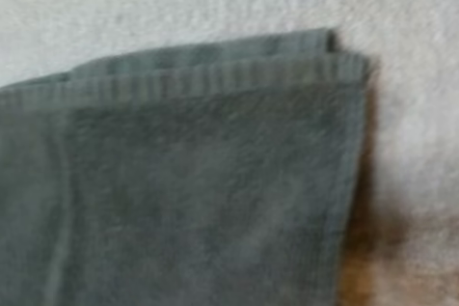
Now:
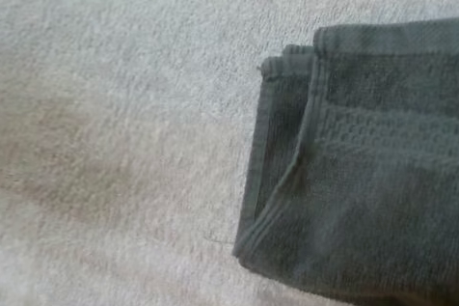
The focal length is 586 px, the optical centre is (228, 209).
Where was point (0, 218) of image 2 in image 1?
out of view
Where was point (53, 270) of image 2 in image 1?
out of view
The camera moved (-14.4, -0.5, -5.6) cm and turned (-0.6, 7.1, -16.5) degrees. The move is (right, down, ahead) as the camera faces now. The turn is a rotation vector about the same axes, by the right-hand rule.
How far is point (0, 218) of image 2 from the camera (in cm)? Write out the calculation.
In image 1: out of view, so can't triangulate
Depth by eye ≈ 44.1 cm
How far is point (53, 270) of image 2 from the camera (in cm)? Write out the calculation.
In image 1: out of view, so can't triangulate
Depth by eye ≈ 41.5 cm
